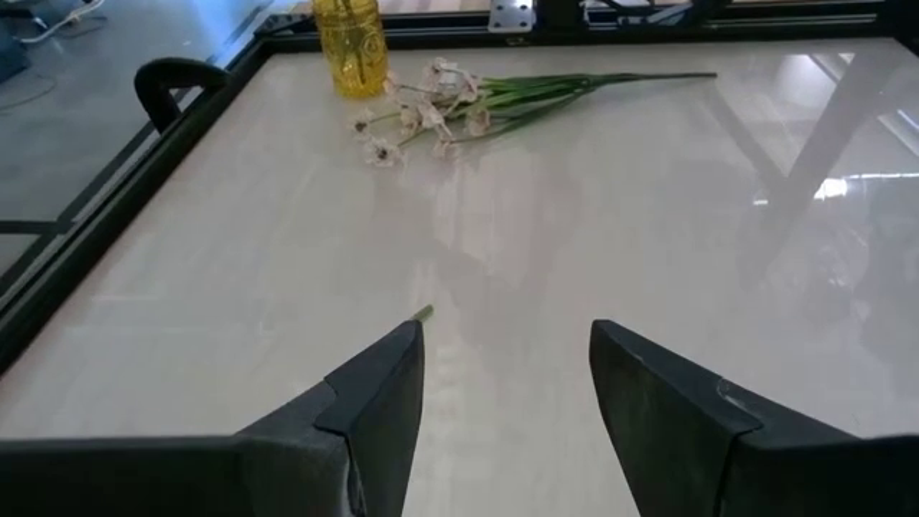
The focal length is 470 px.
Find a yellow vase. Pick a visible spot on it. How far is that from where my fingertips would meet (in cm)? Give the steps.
Where the fingertips would meet: pixel (507, 343), depth ≈ 11.0 cm
Yellow vase: pixel (349, 23), depth ≈ 44.0 cm
Forward = object depth - fingertip depth = 44.0 - 11.0 = 33.0 cm
Right of the fingertips ≈ -11.9 cm
Down from the fingertips ≈ -24.7 cm
Straight-line distance = sqrt(forward^2 + right^2 + down^2) = sqrt(33.0^2 + (-11.9)^2 + (-24.7)^2) = 42.9 cm
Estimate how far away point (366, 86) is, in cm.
48.2
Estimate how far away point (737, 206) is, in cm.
34.7
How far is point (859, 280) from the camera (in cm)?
29.3
